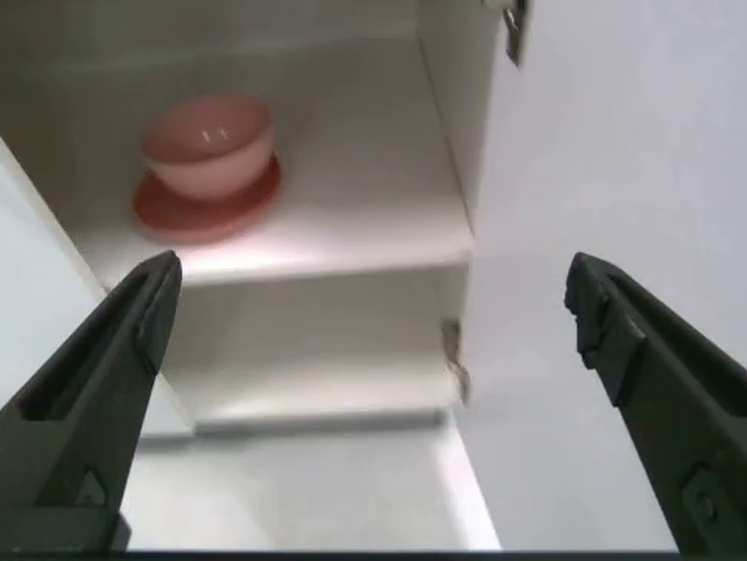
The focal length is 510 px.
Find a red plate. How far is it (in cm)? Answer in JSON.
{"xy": [176, 218], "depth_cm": 49.9}
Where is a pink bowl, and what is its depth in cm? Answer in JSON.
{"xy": [210, 139], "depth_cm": 56.0}
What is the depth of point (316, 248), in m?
0.472
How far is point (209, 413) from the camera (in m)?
0.683
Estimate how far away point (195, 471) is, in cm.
74.6
